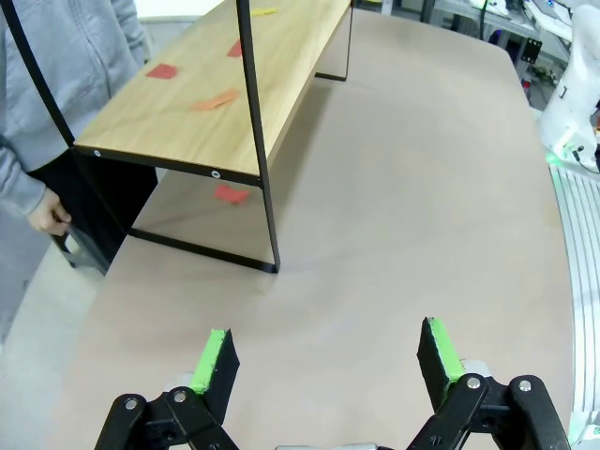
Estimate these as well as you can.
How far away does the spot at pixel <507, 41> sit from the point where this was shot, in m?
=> 1.439 m
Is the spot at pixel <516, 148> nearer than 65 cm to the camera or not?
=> yes
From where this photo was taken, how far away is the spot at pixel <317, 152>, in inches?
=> 18.8 in
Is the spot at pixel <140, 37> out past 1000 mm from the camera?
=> no
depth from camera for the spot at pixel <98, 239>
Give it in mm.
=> 716 mm
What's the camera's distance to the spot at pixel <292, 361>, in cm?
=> 32.4 cm
